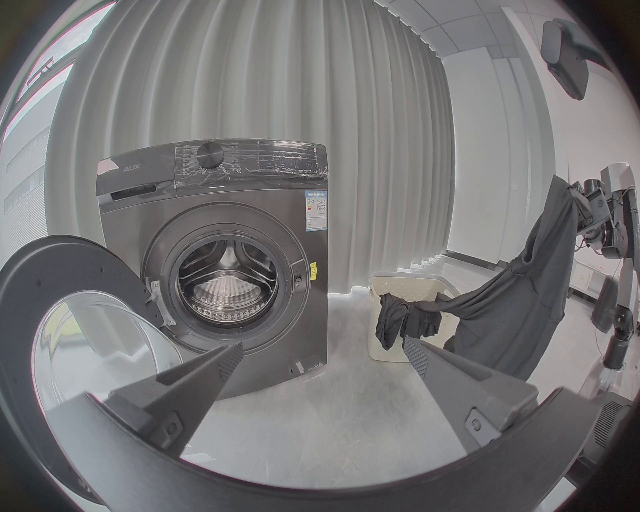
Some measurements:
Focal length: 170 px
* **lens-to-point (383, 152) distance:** 42.2in
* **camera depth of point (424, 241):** 65.0in
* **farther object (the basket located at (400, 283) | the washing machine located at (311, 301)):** The basket
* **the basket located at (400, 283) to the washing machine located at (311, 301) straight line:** 19.8in
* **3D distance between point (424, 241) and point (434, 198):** 19.4in
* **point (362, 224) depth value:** 46.3in
